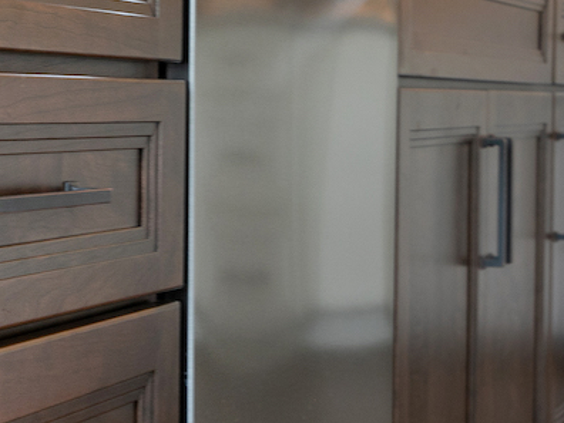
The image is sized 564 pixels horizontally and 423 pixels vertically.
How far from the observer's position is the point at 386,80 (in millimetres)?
1545

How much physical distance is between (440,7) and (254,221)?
64 cm

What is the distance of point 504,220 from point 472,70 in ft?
0.81

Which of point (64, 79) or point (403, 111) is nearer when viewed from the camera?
point (64, 79)

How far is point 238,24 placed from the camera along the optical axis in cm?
118

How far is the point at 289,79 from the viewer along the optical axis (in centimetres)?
129

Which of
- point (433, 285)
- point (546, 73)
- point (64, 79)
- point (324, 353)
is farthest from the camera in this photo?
point (546, 73)

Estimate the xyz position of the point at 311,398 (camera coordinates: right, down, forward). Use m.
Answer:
(0.03, 0.19, 1.35)

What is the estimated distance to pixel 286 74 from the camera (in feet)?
4.21

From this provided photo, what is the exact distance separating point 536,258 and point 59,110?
1.43 m

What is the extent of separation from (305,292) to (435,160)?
461 mm

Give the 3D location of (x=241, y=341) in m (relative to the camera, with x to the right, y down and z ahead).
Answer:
(-0.04, 0.12, 1.20)

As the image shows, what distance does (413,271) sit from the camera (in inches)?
65.0

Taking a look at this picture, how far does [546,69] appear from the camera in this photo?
7.42 feet

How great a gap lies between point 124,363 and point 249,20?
36 centimetres

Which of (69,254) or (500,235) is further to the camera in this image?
(500,235)

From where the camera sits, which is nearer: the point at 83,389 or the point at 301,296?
the point at 83,389

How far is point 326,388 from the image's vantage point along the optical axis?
54.6 inches

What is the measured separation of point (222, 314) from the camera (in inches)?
45.8

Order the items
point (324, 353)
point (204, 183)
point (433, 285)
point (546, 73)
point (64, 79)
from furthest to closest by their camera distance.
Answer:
point (546, 73) → point (433, 285) → point (324, 353) → point (204, 183) → point (64, 79)

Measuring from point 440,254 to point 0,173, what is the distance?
3.22ft

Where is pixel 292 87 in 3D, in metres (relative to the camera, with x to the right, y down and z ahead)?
(0.01, -0.12, 1.29)

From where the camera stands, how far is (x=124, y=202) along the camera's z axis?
1.02 metres
